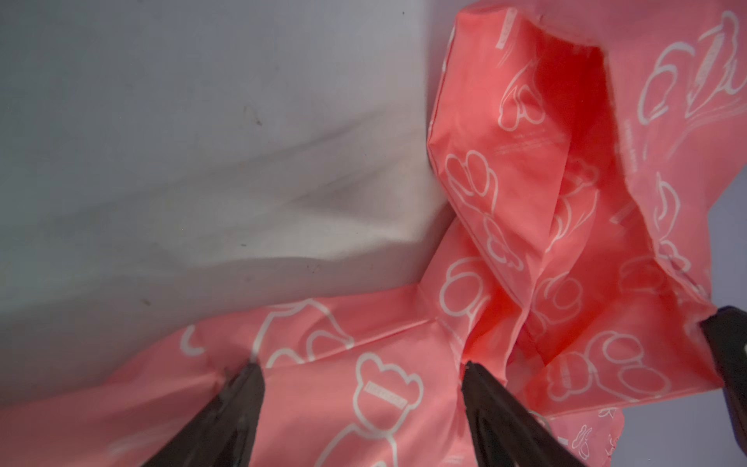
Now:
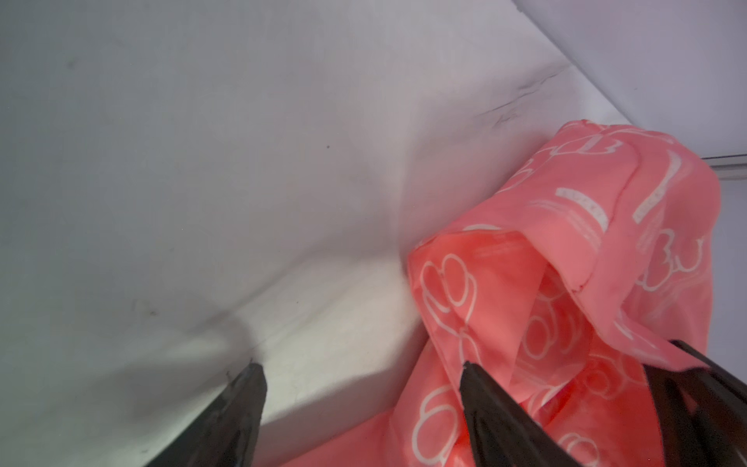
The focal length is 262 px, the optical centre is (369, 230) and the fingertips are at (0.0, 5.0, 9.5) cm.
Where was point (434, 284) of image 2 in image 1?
[458, 173]
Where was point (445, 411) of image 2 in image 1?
[470, 277]
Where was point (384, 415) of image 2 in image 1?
[412, 286]
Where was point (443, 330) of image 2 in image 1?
[468, 208]
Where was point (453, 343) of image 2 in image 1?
[479, 218]
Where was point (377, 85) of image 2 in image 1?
out of view
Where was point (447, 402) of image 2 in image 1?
[472, 270]
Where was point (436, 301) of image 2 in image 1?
[460, 185]
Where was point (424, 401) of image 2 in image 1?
[450, 267]
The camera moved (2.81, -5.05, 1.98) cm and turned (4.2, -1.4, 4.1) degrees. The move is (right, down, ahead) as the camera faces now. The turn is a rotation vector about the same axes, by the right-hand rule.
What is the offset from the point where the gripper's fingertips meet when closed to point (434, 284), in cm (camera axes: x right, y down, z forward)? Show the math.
Match in image 1: (458, 173)
Lens distortion: small, but non-square pixels can throw off triangulation
Estimated depth ≈ 13.1 cm
Right of the camera = (x − centre x) × depth / focal length = (434 − 369) × 13.1 / 262 = 3.2 cm
Down from the camera = (y − centre y) × depth / focal length = (284 − 230) × 13.1 / 262 = 2.7 cm
Offset = (right, down, depth) − fingertips = (3.2, 2.7, 13.1) − (0.0, 5.0, 9.5) = (3.2, -2.3, 3.6) cm
Would the fingertips close on that exact spot? no
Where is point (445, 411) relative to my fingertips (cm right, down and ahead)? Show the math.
Match in image 1: (470, 277)
Lens distortion: small
Without the rotation = (470, 277) rotated by (-4.2, 1.4, -4.1) degrees = (483, 290)
Shift in y = 290 − 411 = -121 px
Pixels from centre = 290 − 230 = 60 px
Depth = (focal length × move down − pixels from centre × move ahead) / shift = (262 × (-5.05) − 60 × 1.98) / (-121) = (-1323.1 − 118.8) / (-121) = -1441.9 / (-121) = 11.9 cm
Right of the camera ≈ 3.5 cm
Down from the camera ≈ 7.7 cm
Offset = (right, down, depth) − fingertips = (3.5, 7.7, 11.9) − (0.0, 5.0, 9.5) = (3.5, 2.7, 2.4) cm
Would the fingertips close on that exact spot? no
